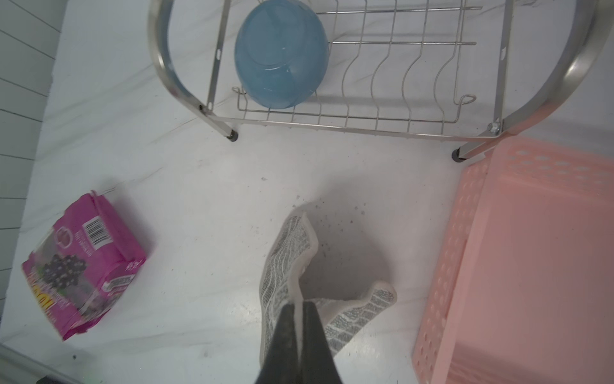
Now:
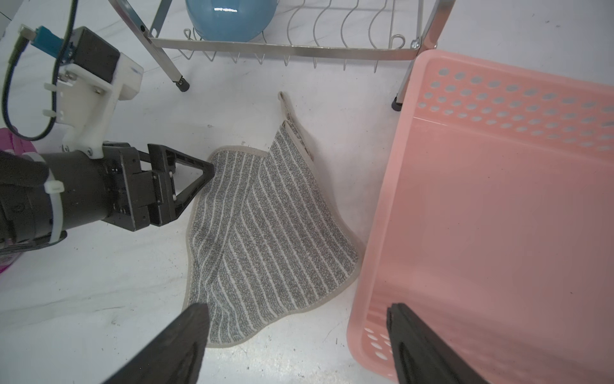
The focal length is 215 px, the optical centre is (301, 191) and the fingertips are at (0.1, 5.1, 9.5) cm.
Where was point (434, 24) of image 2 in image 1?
[531, 119]
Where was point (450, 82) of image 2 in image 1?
[534, 160]
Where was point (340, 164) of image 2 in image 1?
[396, 220]
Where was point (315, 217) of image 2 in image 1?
[374, 274]
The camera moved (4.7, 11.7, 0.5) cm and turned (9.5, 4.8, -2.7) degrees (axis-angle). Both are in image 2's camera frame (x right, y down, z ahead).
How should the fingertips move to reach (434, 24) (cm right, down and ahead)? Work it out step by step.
Same point in image 1: (531, 119)
Lens distortion: small
With the camera's turn undone = (531, 119) rotated by (-9.5, -4.8, 2.7) degrees = (491, 170)
Disparity in y = 170 - 24 = 146 px
Pixels from centre = 170 - 191 = -21 px
Depth = (focal length * move down - pixels from centre * move ahead) / disparity = (215 * 11.7 - (-21) * 0.5) / 146 = (2515.5 - (-10.5)) / 146 = 2526 / 146 = 17.3 cm
Right of the camera ≈ 10.8 cm
Down from the camera ≈ -12.6 cm
From the fingertips = (right, down, depth) - fingertips = (10.8, -12.6, 17.3) - (0.1, 5.1, 9.5) = (10.7, -17.7, 7.8) cm
Between the fingers? no
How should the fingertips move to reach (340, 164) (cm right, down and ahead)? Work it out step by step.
Same point in image 1: (396, 220)
Lens distortion: small
With the camera's turn undone = (396, 220) rotated by (-9.5, -4.8, 2.7) degrees = (376, 260)
Disparity in y = 260 - 164 = 96 px
Pixels from centre = 260 - 191 = 69 px
Depth = (focal length * move down - pixels from centre * move ahead) / disparity = (215 * 11.7 - 69 * 0.5) / 96 = (2515.5 - 34.5) / 96 = 2481 / 96 = 25.8 cm
Right of the camera ≈ 4.7 cm
Down from the camera ≈ -3.1 cm
From the fingertips = (right, down, depth) - fingertips = (4.7, -3.1, 25.8) - (0.1, 5.1, 9.5) = (4.6, -8.2, 16.3) cm
Between the fingers? no
